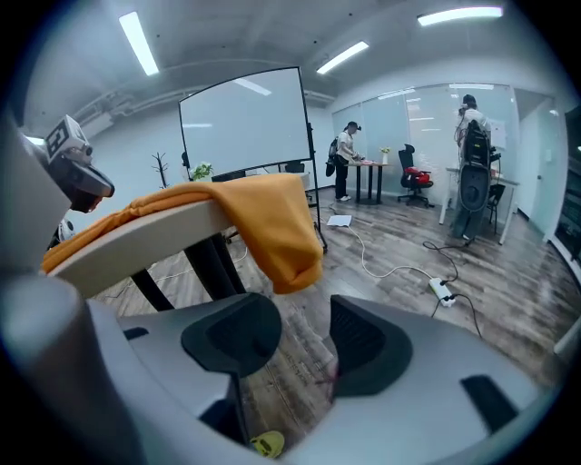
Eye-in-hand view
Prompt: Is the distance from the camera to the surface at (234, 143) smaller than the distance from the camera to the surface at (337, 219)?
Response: Yes.

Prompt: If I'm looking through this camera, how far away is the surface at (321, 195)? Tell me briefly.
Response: Roughly 11.3 ft from the viewpoint.

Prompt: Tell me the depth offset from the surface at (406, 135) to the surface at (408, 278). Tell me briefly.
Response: Roughly -3.9 ft.

